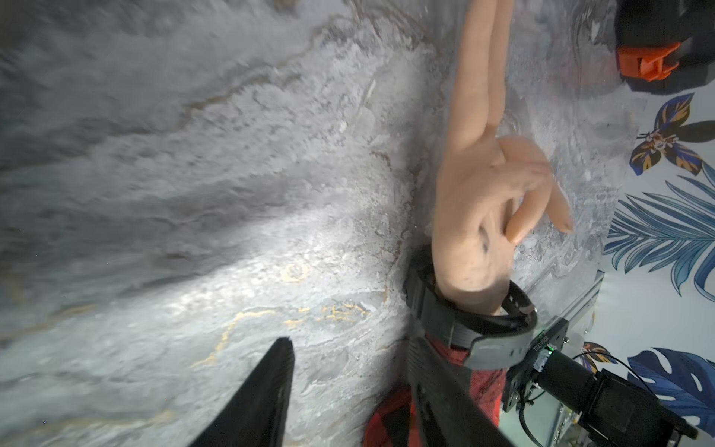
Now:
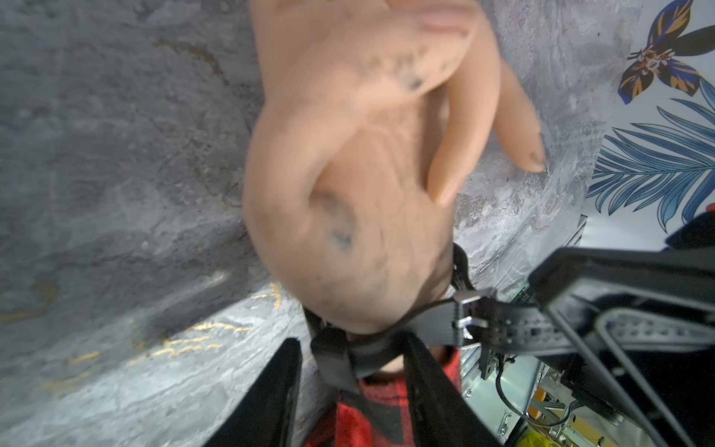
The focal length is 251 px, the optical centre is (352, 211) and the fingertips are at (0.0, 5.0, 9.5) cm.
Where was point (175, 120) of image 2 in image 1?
[368, 188]
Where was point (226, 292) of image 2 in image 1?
[364, 286]
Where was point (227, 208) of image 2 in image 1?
[376, 235]
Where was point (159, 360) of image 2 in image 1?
[328, 321]
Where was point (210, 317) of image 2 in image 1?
[354, 300]
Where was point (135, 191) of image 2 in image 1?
[345, 222]
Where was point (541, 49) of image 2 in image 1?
[561, 139]
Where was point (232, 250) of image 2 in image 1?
[372, 261]
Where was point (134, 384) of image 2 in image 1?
[315, 333]
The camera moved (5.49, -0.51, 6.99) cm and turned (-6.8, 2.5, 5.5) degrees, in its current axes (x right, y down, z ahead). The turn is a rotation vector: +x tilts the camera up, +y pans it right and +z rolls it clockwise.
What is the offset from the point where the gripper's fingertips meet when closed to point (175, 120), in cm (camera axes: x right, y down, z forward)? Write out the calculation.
Match in image 1: (368, 188)
Lens distortion: small
Without the rotation = (368, 188) rotated by (6.8, -2.5, -5.5) degrees = (353, 157)
Parallax in x = 353 − 175 = 178 px
Pixels from centre = 353 − 352 = 1 px
Depth = (focal length × move right − pixels from centre × move ahead) / parallax = (251 × 5.49 − 1 × 6.99) / 178 = (1377.99 − 6.99) / 178 = 1371 / 178 = 7.7 cm
Right of the camera ≈ -5.4 cm
Down from the camera ≈ -2.6 cm
Offset = (right, down, depth) − fingertips = (-5.4, -2.6, 7.7) − (0.0, 5.0, 9.5) = (-5.4, -7.6, -1.8) cm
Between the fingers? no
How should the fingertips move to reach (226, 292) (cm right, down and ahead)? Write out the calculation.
Match in image 1: (364, 286)
Lens distortion: small
Without the rotation = (364, 286) rotated by (6.8, -2.5, -5.5) degrees = (358, 254)
Parallax in x = 358 − 226 = 132 px
Pixels from centre = 358 − 352 = 6 px
Depth = (focal length × move right − pixels from centre × move ahead) / parallax = (251 × 5.49 − 6 × 6.99) / 132 = (1377.99 − 41.94) / 132 = 1336.05 / 132 = 10.1 cm
Right of the camera ≈ -5.0 cm
Down from the camera ≈ 3.1 cm
Offset = (right, down, depth) − fingertips = (-5.0, 3.1, 10.1) − (0.0, 5.0, 9.5) = (-5.0, -1.9, 0.6) cm
Between the fingers? no
